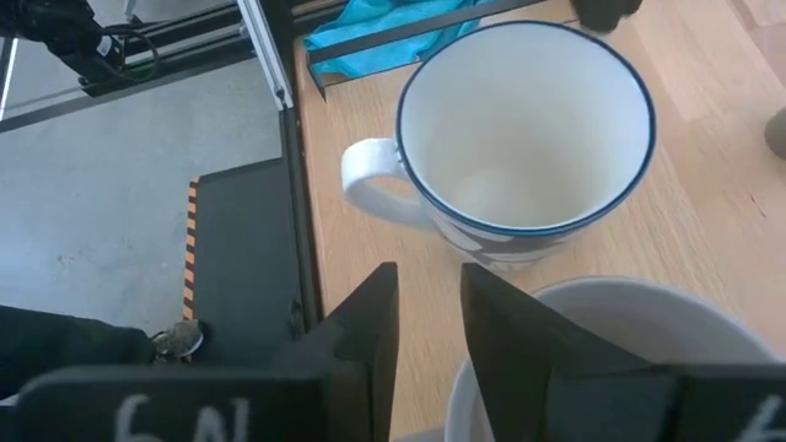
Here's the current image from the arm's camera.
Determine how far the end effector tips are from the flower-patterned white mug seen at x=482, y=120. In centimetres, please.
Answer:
roughly 10.5 centimetres
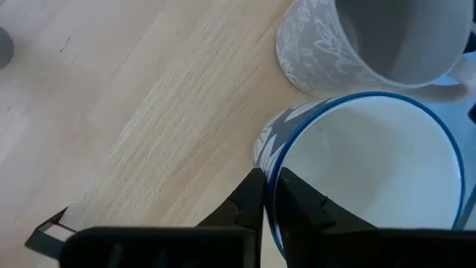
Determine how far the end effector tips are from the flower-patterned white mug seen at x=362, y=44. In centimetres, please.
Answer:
roughly 17.9 centimetres
